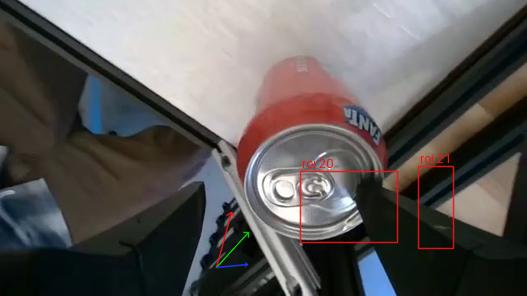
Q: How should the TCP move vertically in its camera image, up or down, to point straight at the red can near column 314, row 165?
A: Up
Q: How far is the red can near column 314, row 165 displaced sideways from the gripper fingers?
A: Right 0.7 cm
